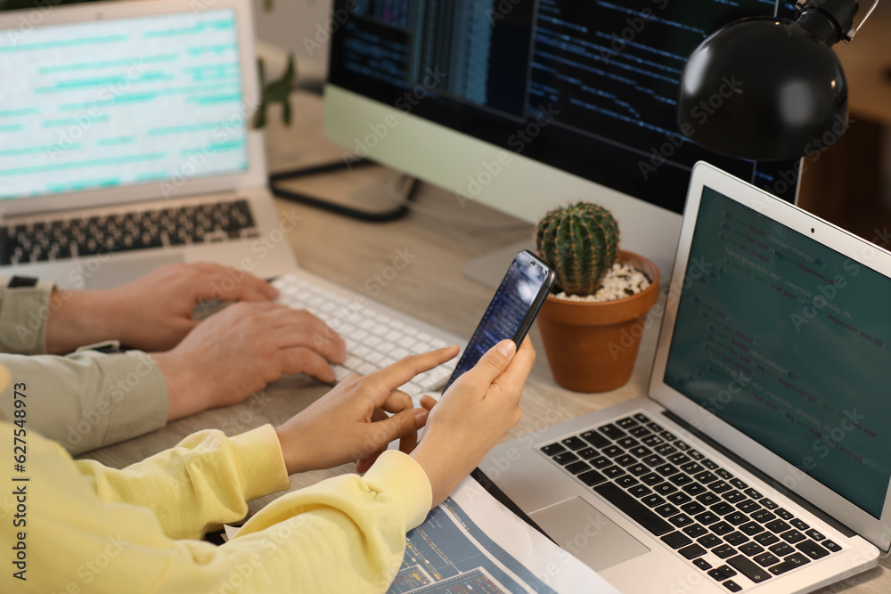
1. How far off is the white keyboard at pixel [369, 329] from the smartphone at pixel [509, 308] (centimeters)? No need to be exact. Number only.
22
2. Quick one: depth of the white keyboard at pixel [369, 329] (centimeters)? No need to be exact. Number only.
129
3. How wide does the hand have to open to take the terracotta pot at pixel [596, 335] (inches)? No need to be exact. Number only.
4
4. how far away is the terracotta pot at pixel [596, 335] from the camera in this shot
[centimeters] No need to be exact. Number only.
119
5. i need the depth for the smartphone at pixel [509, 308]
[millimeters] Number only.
1116
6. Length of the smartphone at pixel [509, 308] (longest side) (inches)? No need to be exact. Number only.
5
